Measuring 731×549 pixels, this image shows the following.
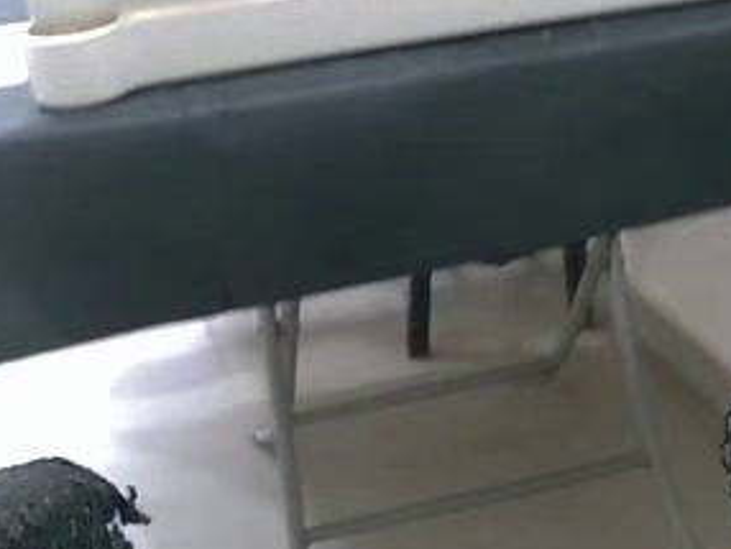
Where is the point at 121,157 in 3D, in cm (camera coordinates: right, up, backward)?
(-11.3, 5.3, -49.2)

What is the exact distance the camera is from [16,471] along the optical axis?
0.090m

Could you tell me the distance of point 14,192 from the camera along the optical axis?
48.2 cm

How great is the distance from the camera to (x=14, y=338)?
49.0 cm

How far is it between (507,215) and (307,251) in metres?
0.104

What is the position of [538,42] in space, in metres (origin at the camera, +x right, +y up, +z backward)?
(0.090, 0.119, -0.555)

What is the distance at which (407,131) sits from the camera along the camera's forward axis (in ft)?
1.695

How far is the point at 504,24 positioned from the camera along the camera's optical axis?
0.567 m

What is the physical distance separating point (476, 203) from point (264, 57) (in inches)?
5.13

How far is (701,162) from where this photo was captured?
1.818 feet

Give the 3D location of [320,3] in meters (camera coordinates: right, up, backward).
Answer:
(-0.022, 0.134, -0.540)

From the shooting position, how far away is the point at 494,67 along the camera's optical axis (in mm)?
527

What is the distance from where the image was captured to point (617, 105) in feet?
1.764

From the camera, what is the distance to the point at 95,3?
514mm
